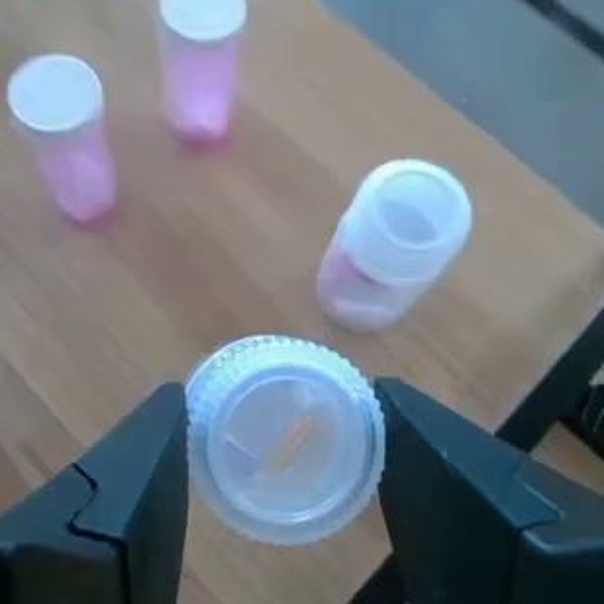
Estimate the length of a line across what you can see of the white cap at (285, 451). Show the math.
Actual size: about 3.2 cm
Edge pixels: (285, 338), (285, 544)
Size in the image = 544 - 338 = 206 px
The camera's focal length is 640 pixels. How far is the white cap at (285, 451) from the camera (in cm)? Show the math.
Depth = focal length * actual size / size in the image = 640 * 3.2 / 206 = 9.9 cm
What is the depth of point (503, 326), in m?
0.232
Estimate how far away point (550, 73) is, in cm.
150.5
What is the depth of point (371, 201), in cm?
17.2
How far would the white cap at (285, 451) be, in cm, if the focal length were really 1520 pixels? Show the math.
Depth = focal length * actual size / size in the image = 1520 * 3.2 / 206 = 23.6 cm
